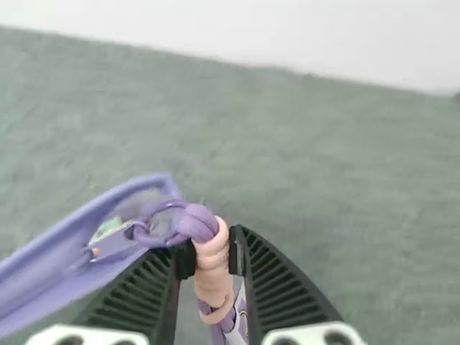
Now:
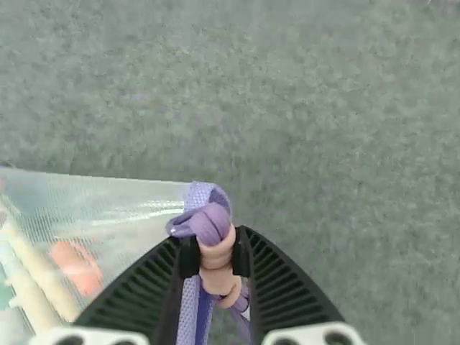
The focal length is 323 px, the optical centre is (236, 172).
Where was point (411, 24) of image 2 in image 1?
[408, 118]
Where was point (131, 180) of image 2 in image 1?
hidden
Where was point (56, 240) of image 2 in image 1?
hidden
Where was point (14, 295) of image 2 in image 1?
hidden
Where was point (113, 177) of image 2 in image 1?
hidden
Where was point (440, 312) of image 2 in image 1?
out of view
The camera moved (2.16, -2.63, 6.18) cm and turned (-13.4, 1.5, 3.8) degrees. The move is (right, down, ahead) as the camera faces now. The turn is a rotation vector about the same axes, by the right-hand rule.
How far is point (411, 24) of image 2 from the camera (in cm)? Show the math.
Same point in image 1: (408, 118)
Lens distortion: small
Without the rotation = (408, 118) rotated by (13.4, -1.5, -3.8) degrees = (403, 25)
Parallax in x = 403 - 411 = -8 px, too small to triangulate
Depth: about 35.7 cm
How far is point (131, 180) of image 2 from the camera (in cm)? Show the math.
Same point in image 1: hidden, so can't triangulate
Depth: about 25.7 cm
